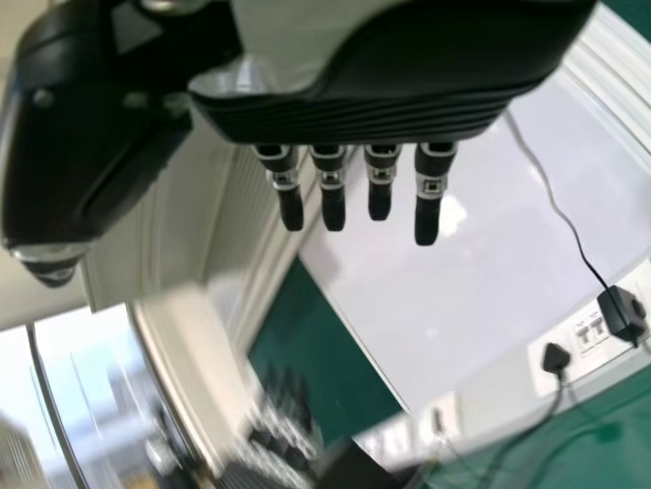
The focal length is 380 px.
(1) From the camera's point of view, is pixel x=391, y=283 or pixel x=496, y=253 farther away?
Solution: Pixel x=391, y=283.
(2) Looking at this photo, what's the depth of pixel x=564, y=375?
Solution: 0.437 m.
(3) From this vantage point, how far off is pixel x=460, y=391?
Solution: 0.622 m.
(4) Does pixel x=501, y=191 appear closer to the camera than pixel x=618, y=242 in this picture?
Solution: Nope.
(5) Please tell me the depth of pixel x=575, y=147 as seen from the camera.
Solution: 0.430 m.
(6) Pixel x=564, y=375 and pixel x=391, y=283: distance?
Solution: 0.355 m.
